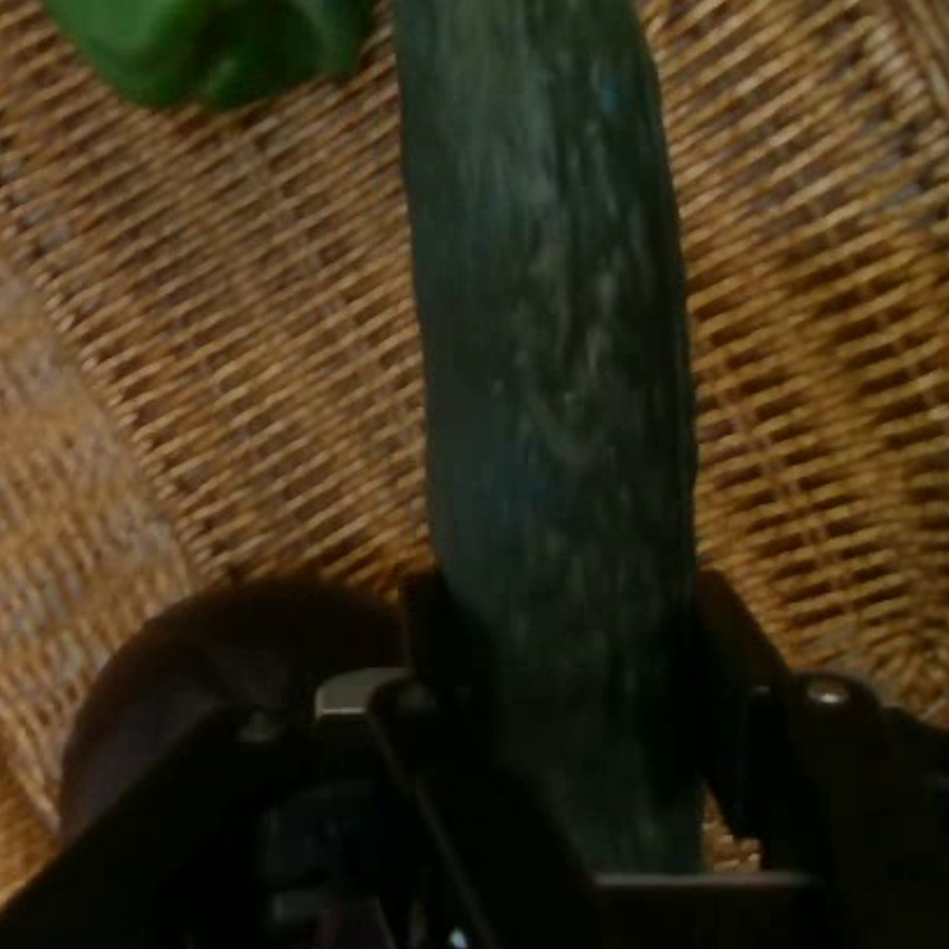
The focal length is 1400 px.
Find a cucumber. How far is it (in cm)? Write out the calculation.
Pixel: (550, 284)
Endpoints: (427, 370), (687, 350)
Apparent size = sqrt((687 - 427)^2 + (370 - 350)^2) = 261 px
Real size: about 2.9 cm
Distance from the camera = focal length * real size / apparent size = 1400 * 2.9 / 261 = 15.6 cm
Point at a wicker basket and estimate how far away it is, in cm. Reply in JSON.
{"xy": [17, 359], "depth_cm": 32.0}
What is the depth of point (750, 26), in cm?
25.3
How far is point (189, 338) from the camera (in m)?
0.310
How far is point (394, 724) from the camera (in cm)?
13.3
